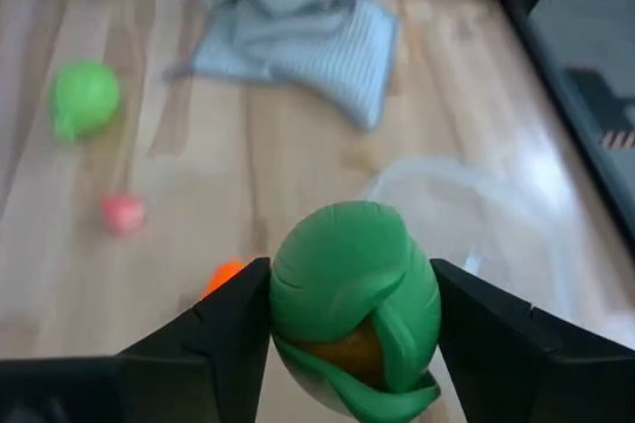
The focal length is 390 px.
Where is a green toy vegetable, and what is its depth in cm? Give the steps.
Position in the image: (85, 93)
Endpoints: (80, 63), (90, 133)
Span in the image = sqrt((90 - 80)^2 + (133 - 63)^2) = 71 px
True span ≈ 5.7 cm
Distance = focal length * true span / span in the image = 390 * 5.7 / 71 = 31.3 cm
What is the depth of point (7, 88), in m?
0.339
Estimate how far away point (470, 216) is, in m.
0.353
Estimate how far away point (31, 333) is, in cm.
25.2
